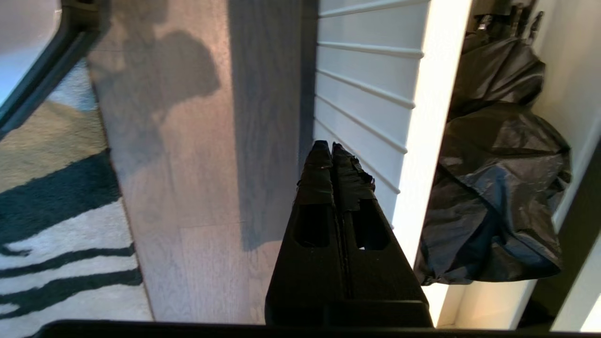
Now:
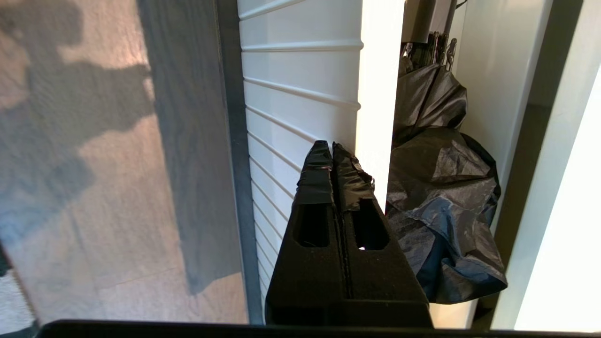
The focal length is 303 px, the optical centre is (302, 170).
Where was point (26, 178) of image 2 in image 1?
[140, 123]
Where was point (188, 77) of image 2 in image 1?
[278, 48]
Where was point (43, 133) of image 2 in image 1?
[157, 86]
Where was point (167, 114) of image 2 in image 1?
[256, 80]
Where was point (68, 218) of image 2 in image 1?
[166, 162]
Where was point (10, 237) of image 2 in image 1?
[123, 170]
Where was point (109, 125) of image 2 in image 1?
[207, 85]
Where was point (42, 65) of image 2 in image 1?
[163, 27]
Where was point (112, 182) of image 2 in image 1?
[203, 136]
